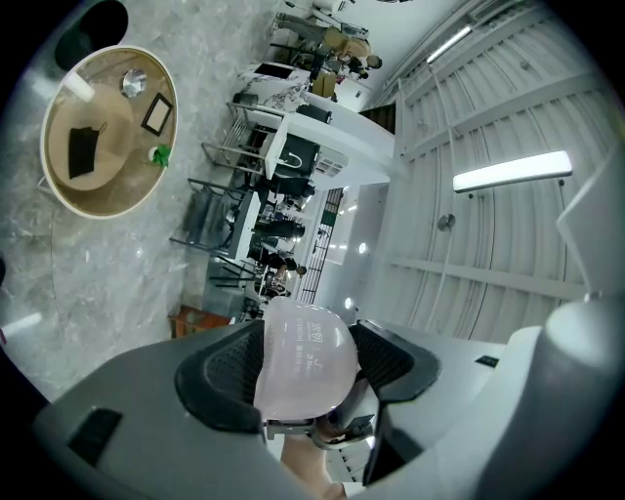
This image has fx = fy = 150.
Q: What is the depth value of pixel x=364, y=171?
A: Approximately 3.71 m
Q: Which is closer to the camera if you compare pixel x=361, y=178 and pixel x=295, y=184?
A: Pixel x=295, y=184
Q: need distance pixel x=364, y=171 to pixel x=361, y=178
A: Approximately 0.49 m
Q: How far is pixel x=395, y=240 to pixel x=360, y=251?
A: Approximately 4.08 m
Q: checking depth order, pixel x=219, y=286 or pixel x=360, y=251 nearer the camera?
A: Pixel x=219, y=286
